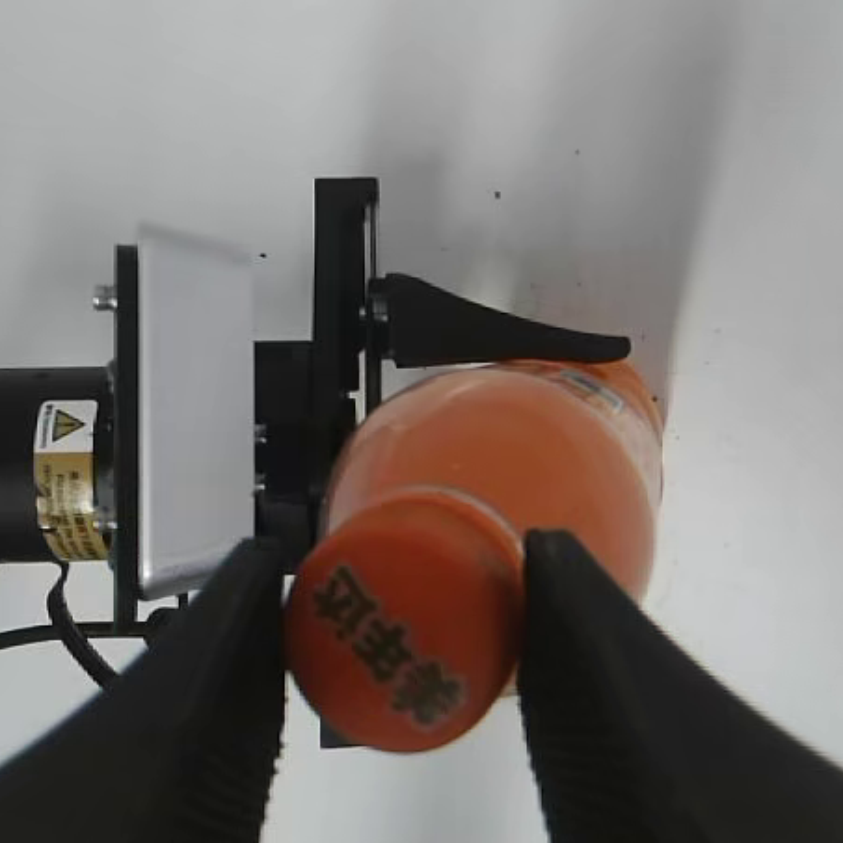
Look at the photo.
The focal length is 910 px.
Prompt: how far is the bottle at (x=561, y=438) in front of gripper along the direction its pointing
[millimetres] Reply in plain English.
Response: Along the gripper's pointing direction, the bottle at (x=561, y=438) lies ahead of the fingertips by 36 mm.

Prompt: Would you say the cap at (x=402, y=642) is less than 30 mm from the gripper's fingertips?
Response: yes

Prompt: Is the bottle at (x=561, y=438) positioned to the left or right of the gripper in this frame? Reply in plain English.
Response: Compared with the jaws, the bottle at (x=561, y=438) is off to the right.

